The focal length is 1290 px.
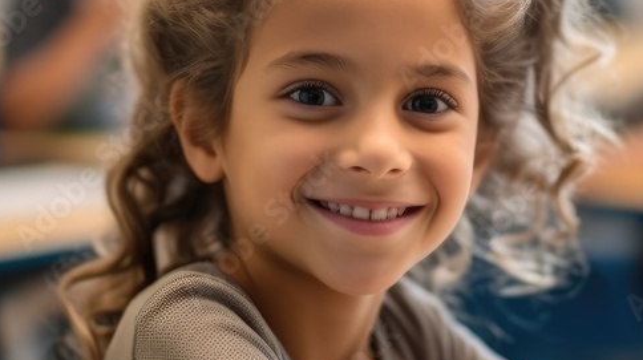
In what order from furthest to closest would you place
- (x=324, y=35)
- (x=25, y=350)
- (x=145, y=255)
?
(x=25, y=350)
(x=145, y=255)
(x=324, y=35)

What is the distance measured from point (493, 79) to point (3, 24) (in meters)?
3.05

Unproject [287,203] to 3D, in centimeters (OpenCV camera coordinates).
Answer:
(-3, 2, 98)

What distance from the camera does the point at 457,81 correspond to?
1007mm

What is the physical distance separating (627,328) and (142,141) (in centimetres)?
151

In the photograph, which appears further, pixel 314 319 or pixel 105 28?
pixel 105 28

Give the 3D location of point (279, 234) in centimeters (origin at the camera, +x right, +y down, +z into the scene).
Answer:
(-3, 4, 101)

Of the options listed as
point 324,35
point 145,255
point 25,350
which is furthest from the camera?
point 25,350

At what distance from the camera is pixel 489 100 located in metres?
1.13

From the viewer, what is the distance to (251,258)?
1.07 m

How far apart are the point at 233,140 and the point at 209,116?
4 cm

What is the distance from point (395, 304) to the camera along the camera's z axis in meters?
1.19

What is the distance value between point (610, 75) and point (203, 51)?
0.53 meters

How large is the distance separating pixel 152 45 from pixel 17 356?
2.20 m

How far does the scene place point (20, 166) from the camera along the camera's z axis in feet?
9.49

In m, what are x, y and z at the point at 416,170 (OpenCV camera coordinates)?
(0.07, -0.01, 0.98)

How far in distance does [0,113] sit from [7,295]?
998mm

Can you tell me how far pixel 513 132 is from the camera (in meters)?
1.19

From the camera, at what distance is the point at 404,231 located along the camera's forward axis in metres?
1.00

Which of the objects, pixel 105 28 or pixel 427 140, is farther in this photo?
pixel 105 28

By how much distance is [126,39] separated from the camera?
4.04 ft

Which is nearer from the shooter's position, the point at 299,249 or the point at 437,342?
the point at 299,249

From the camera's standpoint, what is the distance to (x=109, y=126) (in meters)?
3.57
